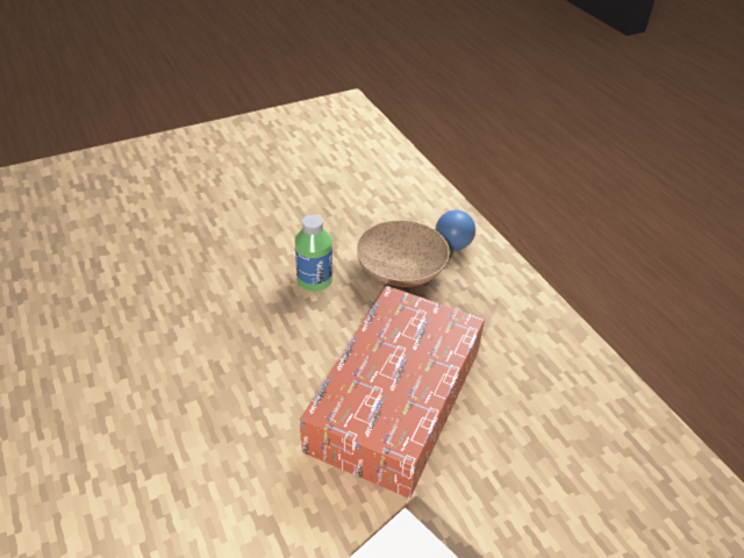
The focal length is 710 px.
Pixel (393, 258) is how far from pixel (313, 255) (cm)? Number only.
16.2
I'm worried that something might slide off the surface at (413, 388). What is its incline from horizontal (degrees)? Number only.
0
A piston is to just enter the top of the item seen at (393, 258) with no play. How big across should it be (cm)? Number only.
14.1
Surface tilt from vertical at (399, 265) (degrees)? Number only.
90
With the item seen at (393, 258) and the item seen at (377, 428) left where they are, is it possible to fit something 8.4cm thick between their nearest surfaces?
no
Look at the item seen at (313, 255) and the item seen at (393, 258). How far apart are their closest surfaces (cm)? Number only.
3.8
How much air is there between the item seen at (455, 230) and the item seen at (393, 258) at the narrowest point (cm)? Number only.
0.7
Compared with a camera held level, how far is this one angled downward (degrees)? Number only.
43
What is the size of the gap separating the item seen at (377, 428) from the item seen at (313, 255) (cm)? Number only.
11.0
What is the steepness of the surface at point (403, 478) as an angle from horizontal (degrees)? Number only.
90
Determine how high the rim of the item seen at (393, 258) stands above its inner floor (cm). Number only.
4.4
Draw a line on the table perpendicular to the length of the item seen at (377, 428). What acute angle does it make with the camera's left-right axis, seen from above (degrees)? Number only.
23
